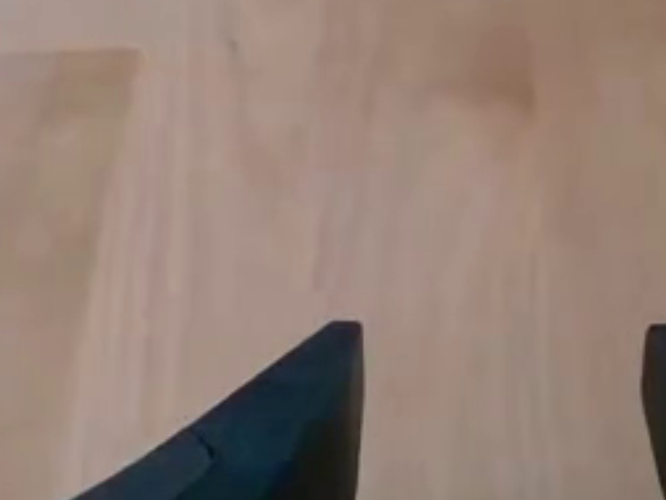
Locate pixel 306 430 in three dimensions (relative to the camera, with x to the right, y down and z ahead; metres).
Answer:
(-0.002, 0.016, 0.078)

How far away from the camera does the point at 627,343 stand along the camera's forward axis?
0.512 ft

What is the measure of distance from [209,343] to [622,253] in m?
0.083

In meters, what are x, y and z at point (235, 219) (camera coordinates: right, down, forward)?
(-0.020, -0.006, 0.183)

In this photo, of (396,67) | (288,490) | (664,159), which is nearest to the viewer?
(288,490)

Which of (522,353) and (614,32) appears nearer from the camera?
(522,353)

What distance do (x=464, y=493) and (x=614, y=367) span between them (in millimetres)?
36

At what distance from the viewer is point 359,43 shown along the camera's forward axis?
0.201 m

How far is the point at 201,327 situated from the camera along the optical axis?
172mm

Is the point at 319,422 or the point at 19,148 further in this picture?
the point at 19,148

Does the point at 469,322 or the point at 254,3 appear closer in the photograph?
the point at 469,322

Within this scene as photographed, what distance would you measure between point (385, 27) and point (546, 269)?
74 mm

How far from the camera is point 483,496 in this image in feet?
0.485

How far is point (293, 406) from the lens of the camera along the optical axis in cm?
8.2

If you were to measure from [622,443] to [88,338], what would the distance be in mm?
104

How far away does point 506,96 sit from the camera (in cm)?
18.7

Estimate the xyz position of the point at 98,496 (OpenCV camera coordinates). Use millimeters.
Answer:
(-18, 19, 68)

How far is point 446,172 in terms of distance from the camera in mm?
180

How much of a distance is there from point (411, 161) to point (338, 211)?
0.064 feet

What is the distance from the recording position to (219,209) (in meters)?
0.184

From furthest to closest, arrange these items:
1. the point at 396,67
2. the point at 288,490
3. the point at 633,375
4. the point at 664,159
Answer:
the point at 396,67, the point at 664,159, the point at 633,375, the point at 288,490

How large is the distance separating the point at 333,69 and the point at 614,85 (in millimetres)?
64

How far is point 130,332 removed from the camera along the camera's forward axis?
174 mm
